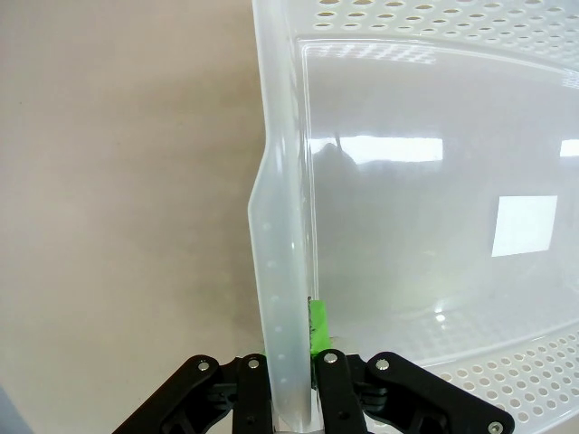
Q: Not the pixel distance, the real one: how far is point (x=315, y=54) from point (x=371, y=259)?
A: 11.3 centimetres
Q: Point (x=503, y=226) closer than point (x=315, y=54)? (Y/N)
A: N
Q: Of point (x=93, y=129) and point (x=482, y=252), which is a longer way from the camera?
A: point (x=482, y=252)
Q: Find the depth of the blank white sticker seen at (x=525, y=224).
A: 17.5 centimetres
Q: Calculate the distance from point (x=93, y=129) to the blank white sticker seen at (x=525, y=224).
A: 26.5 centimetres
Q: How far is point (x=371, y=259) from where the picture was taken?
A: 17.7 centimetres
Q: Depth of point (x=298, y=27) from the viewer?
A: 13.2 centimetres
Q: Taking depth into account, what's the distance between point (x=482, y=252) and point (x=298, y=27)?
A: 16.6 centimetres
